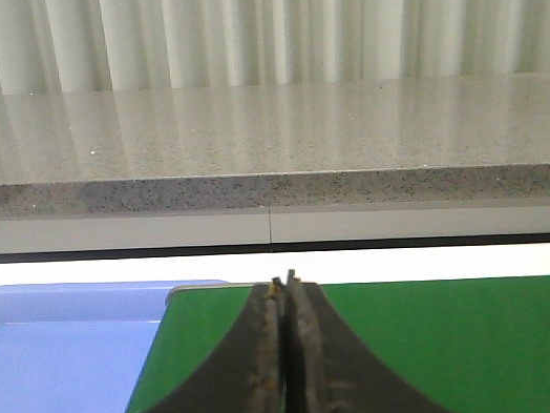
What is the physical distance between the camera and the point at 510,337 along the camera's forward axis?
309 millimetres

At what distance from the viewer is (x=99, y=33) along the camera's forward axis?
99.4 centimetres

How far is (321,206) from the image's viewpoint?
545 millimetres

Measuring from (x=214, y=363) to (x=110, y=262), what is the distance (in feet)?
1.66

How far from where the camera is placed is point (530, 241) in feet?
1.84

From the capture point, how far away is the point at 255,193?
21.26 inches

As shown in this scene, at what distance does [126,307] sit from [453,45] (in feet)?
2.62

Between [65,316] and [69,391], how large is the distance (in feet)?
0.29

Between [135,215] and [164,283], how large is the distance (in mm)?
125

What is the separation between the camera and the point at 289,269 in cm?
52.4

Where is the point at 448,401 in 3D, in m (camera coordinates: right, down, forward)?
(0.089, 0.099, 0.266)

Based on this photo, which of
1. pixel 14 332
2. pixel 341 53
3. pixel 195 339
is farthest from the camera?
pixel 341 53

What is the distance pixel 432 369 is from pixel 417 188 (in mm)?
275

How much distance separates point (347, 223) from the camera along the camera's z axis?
0.55 metres

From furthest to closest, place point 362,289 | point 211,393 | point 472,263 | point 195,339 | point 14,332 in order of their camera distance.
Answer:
point 472,263
point 14,332
point 362,289
point 195,339
point 211,393

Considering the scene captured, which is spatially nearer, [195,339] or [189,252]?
[195,339]

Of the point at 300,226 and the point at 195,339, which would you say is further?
the point at 300,226

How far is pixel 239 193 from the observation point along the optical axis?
1.771 ft

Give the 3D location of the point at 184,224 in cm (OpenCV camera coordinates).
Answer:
(-9.7, 1.9, 55.5)

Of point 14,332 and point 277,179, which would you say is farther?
point 277,179

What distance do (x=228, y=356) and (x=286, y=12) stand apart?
960 millimetres

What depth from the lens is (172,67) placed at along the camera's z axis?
99.7 centimetres

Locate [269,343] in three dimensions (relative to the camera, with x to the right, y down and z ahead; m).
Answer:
(-0.001, 0.022, 0.085)
